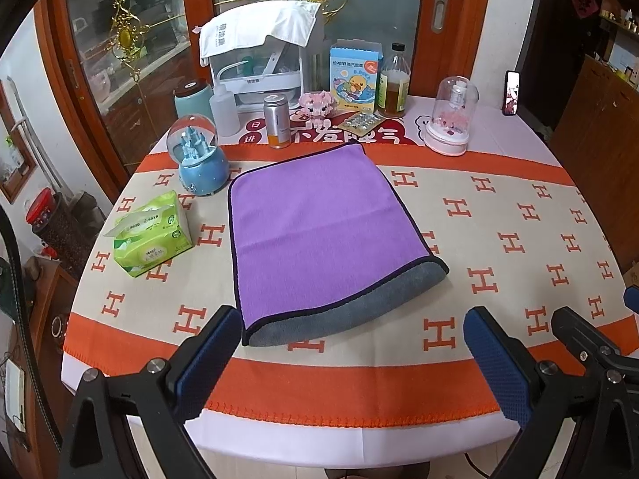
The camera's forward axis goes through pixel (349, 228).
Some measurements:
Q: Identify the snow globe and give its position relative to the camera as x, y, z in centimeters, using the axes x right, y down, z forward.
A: -26.6, -12.3, 41.9
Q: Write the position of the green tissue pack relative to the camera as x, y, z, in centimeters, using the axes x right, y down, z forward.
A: -30.2, 0.9, 33.4
